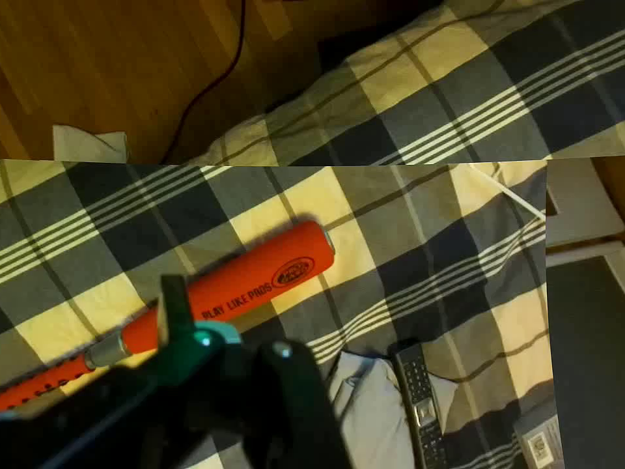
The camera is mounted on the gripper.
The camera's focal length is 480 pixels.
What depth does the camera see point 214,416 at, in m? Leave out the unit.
0.1
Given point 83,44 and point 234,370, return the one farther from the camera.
point 83,44
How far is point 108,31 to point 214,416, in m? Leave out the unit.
1.4
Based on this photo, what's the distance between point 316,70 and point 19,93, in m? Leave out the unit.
0.9
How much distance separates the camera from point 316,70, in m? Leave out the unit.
1.2
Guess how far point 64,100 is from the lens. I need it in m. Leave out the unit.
1.4
